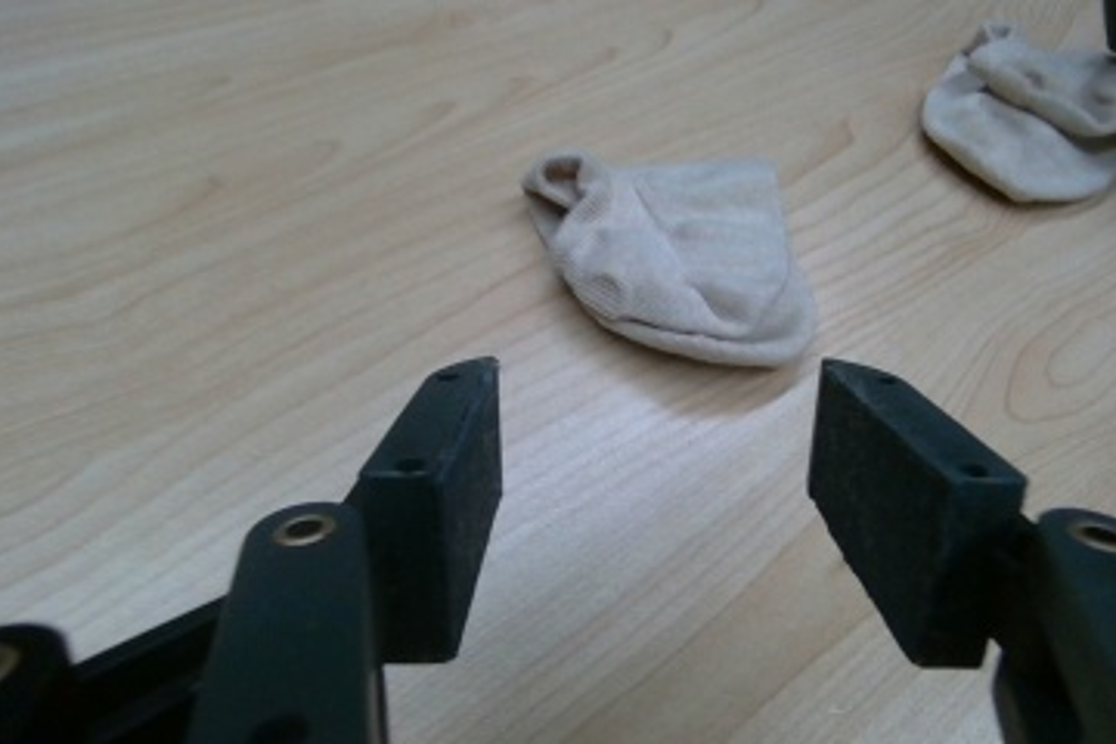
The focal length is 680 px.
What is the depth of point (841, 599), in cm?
16.0
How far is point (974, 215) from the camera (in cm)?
25.1
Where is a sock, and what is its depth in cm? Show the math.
Location: (661, 234)
Opposite edges: (549, 253), (794, 265)
Apparent span = sqrt((794 - 549)^2 + (265 - 253)^2) = 245 px
Physical span: about 7.2 cm
Depth = focal length * physical span / apparent span = 680 * 7.2 / 245 = 20.0 cm
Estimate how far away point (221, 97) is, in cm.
26.4
